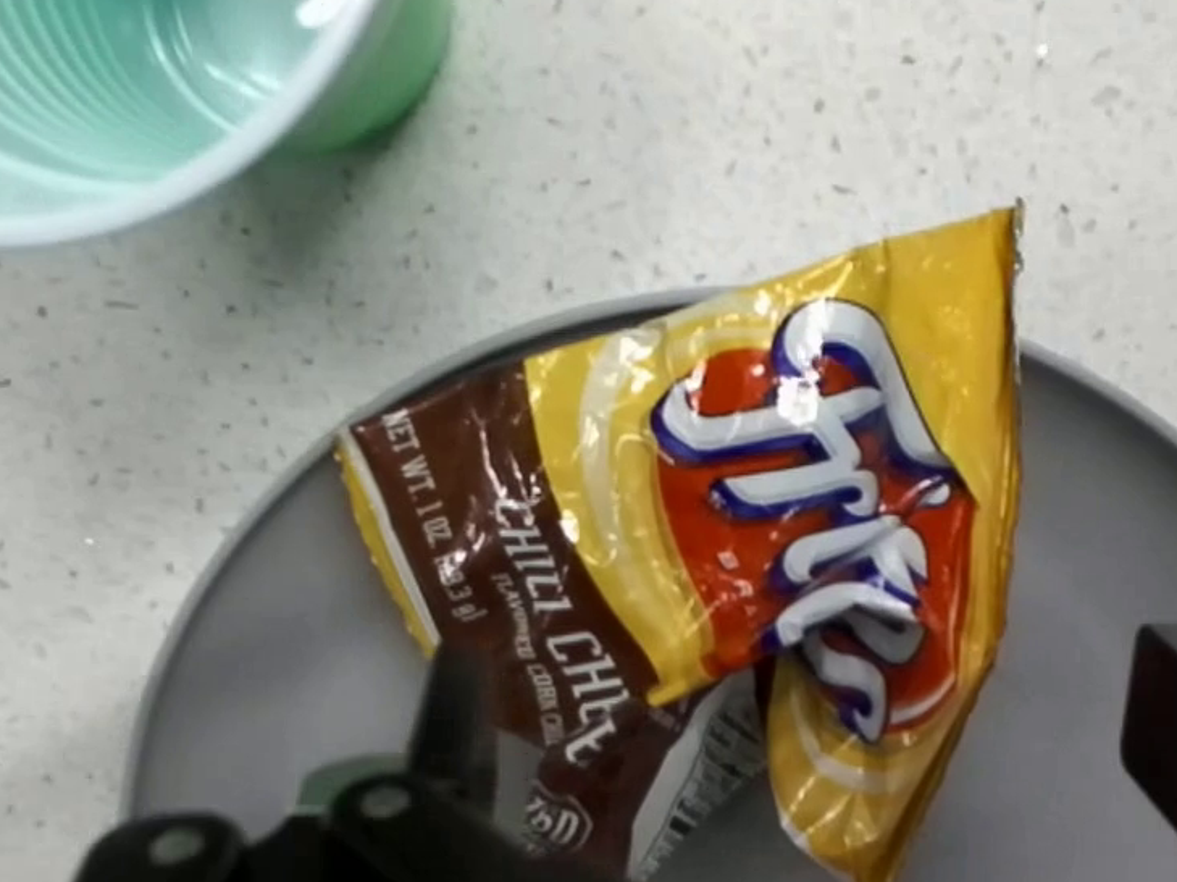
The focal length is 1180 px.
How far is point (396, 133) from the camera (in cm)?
23.0
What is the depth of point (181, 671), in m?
0.244
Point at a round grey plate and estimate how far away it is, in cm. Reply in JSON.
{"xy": [1050, 855], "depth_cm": 25.5}
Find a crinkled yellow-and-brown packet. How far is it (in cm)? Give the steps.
Pixel: (677, 504)
Edge pixels: (670, 315), (847, 877)
Apparent size = sqrt((847 - 670)^2 + (877 - 315)^2) = 589 px
Actual size: about 10.3 cm
Distance = focal length * actual size / apparent size = 1180 * 10.3 / 589 = 20.6 cm
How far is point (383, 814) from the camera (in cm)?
10.9
